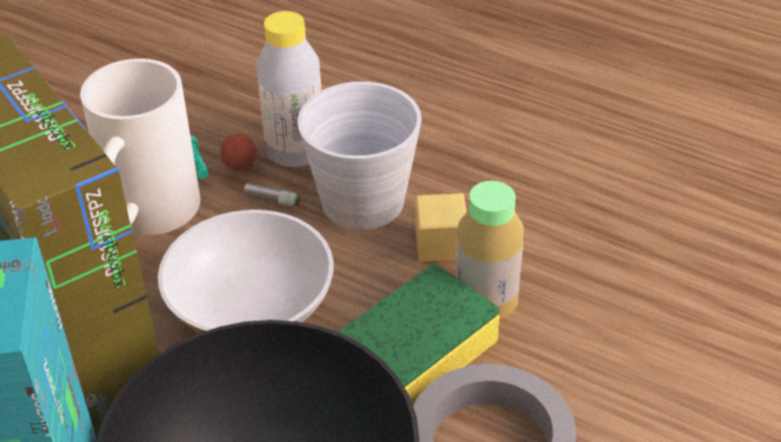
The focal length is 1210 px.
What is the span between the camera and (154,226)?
3.005 ft

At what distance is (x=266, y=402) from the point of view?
770 mm

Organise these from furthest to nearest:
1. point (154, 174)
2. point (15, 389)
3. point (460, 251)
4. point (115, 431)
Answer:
point (154, 174), point (460, 251), point (115, 431), point (15, 389)

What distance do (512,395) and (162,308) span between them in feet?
0.855

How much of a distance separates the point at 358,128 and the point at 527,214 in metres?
0.147

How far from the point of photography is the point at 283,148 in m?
0.966

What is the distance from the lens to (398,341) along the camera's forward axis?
0.795 metres

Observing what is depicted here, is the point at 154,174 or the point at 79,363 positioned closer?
the point at 79,363

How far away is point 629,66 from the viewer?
1.071 meters

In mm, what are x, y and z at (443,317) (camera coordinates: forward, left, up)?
(810, -36, -65)

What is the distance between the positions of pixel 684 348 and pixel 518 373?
0.128 m

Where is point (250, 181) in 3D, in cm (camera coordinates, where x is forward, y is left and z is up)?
(96.5, 11.2, 3.1)

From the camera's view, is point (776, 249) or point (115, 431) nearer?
point (115, 431)

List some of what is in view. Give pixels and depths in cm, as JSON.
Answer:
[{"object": "sponge", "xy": [427, 328], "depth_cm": 80.3}]

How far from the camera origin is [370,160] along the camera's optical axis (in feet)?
2.817

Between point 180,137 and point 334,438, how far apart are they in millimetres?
262

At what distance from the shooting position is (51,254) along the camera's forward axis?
26.25 inches

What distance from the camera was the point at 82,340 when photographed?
71.9cm
